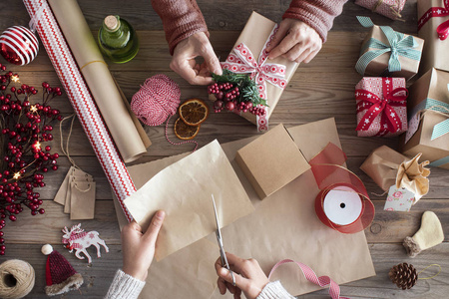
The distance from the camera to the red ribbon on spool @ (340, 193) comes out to 44.6 inches.
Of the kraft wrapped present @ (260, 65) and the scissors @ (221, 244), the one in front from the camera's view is the scissors.
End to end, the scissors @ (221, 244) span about 7.1 inches.
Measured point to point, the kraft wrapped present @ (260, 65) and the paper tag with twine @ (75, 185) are 19.3 inches apart.
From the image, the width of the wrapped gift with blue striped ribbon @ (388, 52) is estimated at 5.2 inches.
